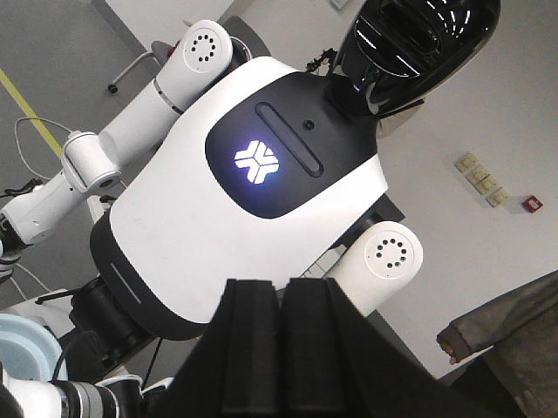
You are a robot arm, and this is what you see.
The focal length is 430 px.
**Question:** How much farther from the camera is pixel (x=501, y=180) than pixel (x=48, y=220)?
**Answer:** Estimated 2.23 m.

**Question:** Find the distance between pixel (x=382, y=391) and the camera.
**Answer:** Pixel (x=382, y=391) sits about 0.07 m away.

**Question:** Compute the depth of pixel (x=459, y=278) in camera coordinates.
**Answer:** Somewhere near 3.26 m.

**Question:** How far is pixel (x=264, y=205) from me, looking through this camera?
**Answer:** It's about 0.58 m away.

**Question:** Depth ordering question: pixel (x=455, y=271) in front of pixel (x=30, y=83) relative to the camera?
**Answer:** No.

